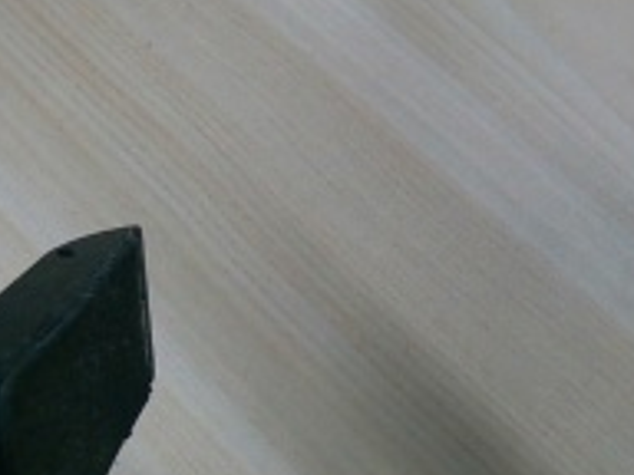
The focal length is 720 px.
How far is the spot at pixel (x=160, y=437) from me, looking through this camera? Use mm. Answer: 160 millimeters
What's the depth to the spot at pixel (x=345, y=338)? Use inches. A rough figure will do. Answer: 6 inches
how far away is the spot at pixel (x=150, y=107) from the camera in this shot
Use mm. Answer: 182 millimeters
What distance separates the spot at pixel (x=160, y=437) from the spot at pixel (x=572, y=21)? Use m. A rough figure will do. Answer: 0.14 meters
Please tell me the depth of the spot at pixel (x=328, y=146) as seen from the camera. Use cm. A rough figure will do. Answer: 18 centimeters
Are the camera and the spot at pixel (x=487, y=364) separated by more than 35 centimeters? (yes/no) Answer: no
